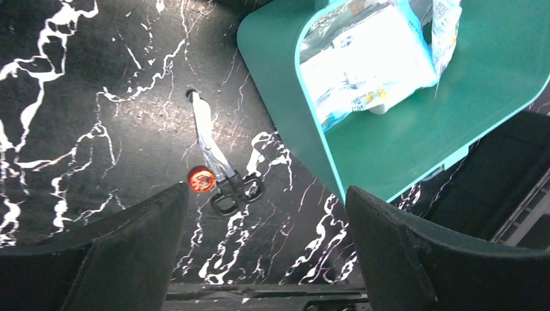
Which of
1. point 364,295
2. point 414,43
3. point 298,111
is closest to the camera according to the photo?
point 298,111

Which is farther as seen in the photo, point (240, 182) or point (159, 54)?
point (240, 182)

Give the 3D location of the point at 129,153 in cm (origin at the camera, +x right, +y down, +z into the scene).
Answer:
(-12.7, -0.4, 25.1)

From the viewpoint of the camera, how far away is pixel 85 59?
20.9cm

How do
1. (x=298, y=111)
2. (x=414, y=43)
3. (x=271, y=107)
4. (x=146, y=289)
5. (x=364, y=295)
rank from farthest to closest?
(x=364, y=295) → (x=271, y=107) → (x=414, y=43) → (x=298, y=111) → (x=146, y=289)

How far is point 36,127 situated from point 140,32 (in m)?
0.109

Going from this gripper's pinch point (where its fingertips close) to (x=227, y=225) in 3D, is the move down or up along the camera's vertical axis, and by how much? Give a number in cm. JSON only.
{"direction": "down", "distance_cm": 6.3}

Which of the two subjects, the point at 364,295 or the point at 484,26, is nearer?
the point at 484,26

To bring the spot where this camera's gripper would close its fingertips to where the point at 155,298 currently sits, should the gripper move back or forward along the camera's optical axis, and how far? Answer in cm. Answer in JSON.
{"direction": "back", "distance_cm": 4.1}

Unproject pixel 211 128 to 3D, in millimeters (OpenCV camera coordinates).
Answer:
(-56, -29, 271)

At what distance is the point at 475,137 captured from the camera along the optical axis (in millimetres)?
236

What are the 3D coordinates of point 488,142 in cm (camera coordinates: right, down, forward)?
(35.8, -2.5, 45.4)

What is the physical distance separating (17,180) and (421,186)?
20.04 inches

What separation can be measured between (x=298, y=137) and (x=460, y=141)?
0.465ft

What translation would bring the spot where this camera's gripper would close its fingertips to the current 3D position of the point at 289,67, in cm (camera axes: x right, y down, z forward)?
(1.3, -6.7, 0.3)

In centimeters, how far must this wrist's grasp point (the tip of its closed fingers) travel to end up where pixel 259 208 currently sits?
19.7

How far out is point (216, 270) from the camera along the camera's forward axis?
1.176 feet

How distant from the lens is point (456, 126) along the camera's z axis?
253 millimetres

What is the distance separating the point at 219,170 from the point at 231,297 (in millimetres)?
213

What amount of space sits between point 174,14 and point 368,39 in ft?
0.489

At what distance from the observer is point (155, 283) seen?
0.109 meters

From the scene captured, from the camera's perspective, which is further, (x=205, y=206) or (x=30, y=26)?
(x=205, y=206)

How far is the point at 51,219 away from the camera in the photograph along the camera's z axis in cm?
25.0

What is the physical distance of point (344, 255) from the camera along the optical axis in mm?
455

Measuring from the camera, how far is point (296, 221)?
37.5cm

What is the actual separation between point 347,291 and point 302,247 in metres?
0.186

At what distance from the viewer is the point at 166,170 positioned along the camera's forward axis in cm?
27.2
